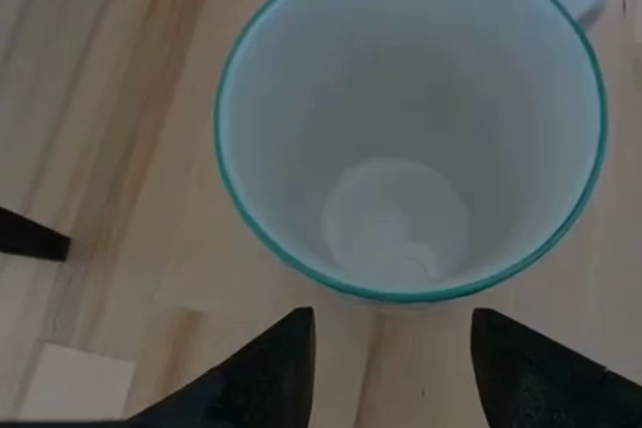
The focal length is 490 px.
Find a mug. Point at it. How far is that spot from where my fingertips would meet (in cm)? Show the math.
Where the fingertips would meet: pixel (402, 336), depth ≈ 11.0 cm
Mug: pixel (409, 109), depth ≈ 16.5 cm
Ahead = object depth − fingertip depth = 16.5 − 11.0 = 5.5 cm
Right of the fingertips ≈ 0.7 cm
Down from the fingertips ≈ -6.7 cm
Total distance = √(ahead² + right² + down²) = √(5.5² + 0.7² + (-6.7)²) = 8.7 cm
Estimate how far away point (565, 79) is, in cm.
11.3
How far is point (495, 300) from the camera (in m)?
0.200
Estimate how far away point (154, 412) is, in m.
0.062
